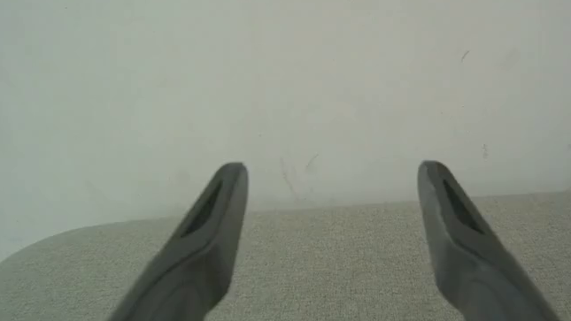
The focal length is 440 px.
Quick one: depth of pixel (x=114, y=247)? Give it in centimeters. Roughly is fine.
about 47 cm
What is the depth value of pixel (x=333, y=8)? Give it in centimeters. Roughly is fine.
about 48 cm
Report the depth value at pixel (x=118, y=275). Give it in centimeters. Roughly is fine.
about 42 cm
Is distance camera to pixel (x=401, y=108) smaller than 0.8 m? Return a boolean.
true
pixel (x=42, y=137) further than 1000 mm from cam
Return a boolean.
false
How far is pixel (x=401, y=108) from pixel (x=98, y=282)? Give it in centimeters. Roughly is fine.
about 37 cm
